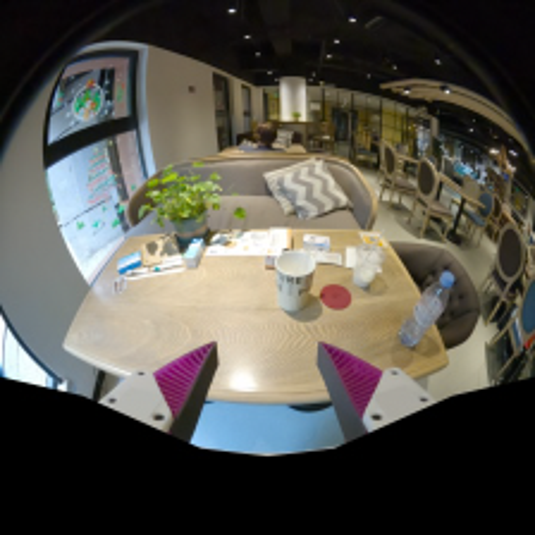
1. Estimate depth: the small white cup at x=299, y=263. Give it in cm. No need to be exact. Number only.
50
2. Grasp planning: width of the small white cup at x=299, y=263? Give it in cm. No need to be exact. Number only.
7
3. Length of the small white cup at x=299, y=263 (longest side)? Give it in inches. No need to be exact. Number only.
6
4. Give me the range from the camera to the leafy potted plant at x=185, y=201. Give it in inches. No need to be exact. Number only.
25
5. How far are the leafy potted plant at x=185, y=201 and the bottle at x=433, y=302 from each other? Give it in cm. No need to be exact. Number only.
74
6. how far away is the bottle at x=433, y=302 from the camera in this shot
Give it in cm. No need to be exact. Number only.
32
